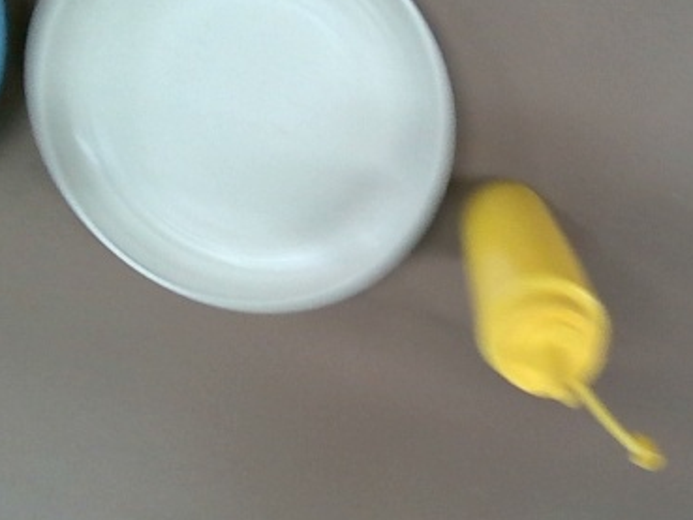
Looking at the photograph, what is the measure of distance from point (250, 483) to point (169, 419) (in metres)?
0.068

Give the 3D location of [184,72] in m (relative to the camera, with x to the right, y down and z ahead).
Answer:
(-0.078, -0.092, 0.379)

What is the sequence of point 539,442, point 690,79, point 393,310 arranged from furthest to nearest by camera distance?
point 539,442 > point 393,310 > point 690,79

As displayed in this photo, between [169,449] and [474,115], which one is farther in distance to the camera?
[169,449]

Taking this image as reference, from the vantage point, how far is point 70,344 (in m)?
0.451

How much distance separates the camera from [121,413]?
1.536 feet

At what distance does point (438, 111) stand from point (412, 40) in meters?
0.036

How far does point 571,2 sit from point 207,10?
177mm

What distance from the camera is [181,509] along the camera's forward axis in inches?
19.50

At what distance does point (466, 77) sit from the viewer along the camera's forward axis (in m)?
0.371

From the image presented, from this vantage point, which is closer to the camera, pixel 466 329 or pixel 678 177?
pixel 678 177

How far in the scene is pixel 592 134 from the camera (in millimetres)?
375

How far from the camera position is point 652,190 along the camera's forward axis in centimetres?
38.2

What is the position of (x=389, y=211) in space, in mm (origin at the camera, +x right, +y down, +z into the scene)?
(24, -26, 396)

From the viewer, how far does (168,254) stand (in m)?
0.410

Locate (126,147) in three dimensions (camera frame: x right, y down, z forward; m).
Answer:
(-0.110, -0.057, 0.392)

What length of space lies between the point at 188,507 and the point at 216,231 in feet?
0.662

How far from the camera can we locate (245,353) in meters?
0.445

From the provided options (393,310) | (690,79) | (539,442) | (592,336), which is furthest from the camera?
(539,442)

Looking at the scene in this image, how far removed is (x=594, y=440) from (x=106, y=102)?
344 mm

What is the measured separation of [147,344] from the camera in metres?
0.447

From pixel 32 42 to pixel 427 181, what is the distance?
198 mm
